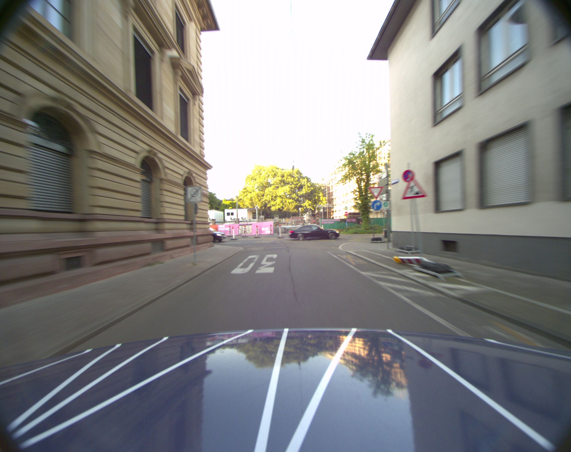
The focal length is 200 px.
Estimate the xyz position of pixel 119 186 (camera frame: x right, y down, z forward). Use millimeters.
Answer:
(-5567, -1369, 6668)

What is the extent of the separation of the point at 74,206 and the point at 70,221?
48 centimetres

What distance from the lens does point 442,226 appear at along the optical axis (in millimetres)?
7676

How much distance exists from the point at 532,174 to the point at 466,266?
3182mm

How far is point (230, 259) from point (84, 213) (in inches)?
229

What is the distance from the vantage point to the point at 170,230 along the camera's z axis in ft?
30.9

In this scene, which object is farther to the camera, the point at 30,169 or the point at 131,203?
the point at 131,203

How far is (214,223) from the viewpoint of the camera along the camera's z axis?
44062 millimetres

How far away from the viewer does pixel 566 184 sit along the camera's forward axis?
4.32 m

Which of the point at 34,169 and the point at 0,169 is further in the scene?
the point at 34,169

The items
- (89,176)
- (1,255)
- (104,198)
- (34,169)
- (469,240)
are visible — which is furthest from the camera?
(469,240)

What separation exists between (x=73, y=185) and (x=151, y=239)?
2857mm

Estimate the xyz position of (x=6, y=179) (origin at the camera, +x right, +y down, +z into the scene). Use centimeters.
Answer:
(-556, -97, 398)

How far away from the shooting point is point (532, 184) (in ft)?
15.8

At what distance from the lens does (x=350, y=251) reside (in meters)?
12.1

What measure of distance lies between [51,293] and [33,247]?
1.05 meters

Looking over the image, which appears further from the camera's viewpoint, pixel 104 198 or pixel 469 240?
pixel 469 240

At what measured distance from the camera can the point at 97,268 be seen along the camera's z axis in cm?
560

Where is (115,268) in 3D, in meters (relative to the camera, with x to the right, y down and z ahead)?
(-5.30, 1.23, 6.22)

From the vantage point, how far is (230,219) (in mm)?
45248

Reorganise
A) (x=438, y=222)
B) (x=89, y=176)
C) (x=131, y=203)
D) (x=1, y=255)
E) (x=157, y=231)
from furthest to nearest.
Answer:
(x=157, y=231) → (x=438, y=222) → (x=131, y=203) → (x=89, y=176) → (x=1, y=255)

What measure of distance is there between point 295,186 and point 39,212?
58662 millimetres

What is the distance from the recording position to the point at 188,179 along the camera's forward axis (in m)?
11.5
